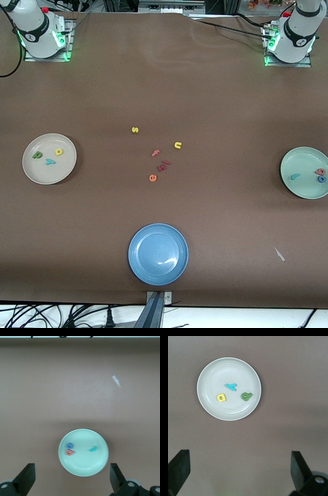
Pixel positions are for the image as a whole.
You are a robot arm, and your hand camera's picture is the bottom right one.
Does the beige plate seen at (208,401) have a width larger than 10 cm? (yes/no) Yes.
